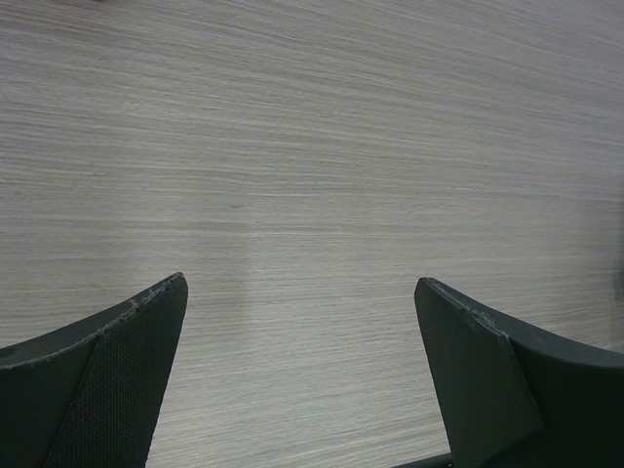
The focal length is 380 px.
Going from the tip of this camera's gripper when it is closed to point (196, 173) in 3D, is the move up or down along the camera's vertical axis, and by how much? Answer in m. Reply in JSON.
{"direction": "up", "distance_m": 0.073}

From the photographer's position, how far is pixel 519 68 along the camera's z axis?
1.699 ft

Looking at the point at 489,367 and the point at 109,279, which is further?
the point at 109,279

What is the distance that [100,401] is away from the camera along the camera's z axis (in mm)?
85

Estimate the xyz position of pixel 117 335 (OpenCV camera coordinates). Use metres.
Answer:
(-0.048, 0.024, 0.092)

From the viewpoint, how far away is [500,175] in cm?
47.3

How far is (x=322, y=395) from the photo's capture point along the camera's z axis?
346 millimetres

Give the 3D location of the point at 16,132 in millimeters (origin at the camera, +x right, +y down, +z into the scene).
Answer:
(-223, -78, 284)

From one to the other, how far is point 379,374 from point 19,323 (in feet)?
0.99

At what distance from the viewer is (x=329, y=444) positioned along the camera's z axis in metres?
0.34

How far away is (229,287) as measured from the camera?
32.8 cm

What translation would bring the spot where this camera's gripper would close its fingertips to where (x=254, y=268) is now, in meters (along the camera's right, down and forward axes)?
(-0.048, 0.010, 0.190)

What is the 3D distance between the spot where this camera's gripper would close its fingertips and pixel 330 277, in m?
0.22

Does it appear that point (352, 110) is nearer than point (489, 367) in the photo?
No

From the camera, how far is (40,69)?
29.6 centimetres

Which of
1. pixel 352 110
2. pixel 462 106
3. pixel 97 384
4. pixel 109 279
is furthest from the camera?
pixel 462 106

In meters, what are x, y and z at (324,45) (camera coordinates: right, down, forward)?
(0.012, -0.200, 0.400)

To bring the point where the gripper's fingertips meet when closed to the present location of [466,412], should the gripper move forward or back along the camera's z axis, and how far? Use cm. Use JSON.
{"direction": "back", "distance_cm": 4.6}

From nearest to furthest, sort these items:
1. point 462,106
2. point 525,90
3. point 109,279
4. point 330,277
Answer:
point 109,279 → point 330,277 → point 462,106 → point 525,90

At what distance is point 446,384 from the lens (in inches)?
4.66

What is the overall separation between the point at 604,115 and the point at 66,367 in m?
0.74

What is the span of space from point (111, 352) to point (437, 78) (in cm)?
46.8

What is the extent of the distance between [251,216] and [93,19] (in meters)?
0.21

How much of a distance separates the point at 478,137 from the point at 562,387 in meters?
0.46

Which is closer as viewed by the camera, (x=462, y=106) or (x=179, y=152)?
(x=179, y=152)

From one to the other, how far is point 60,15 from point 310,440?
41.3 centimetres

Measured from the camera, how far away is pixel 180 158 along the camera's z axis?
32.8 centimetres
